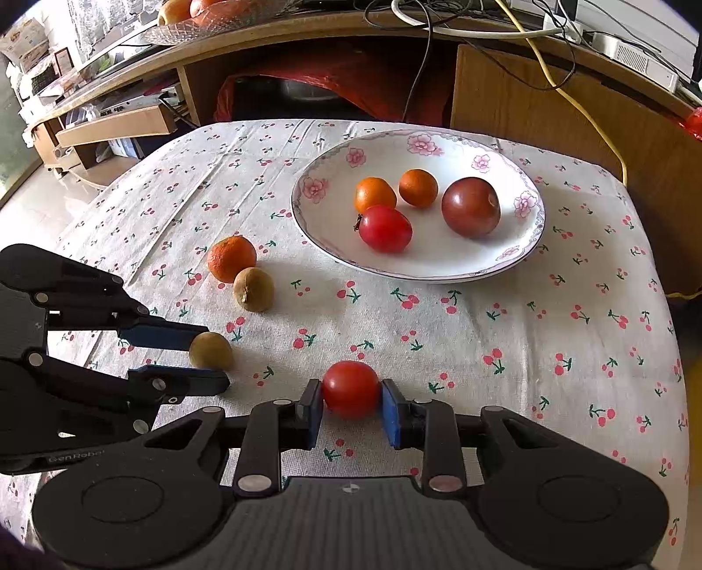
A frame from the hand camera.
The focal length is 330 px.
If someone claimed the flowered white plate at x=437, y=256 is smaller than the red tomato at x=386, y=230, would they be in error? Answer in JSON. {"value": "yes"}
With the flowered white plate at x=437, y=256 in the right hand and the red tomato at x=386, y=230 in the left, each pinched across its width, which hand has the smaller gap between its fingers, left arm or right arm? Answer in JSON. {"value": "left arm"}
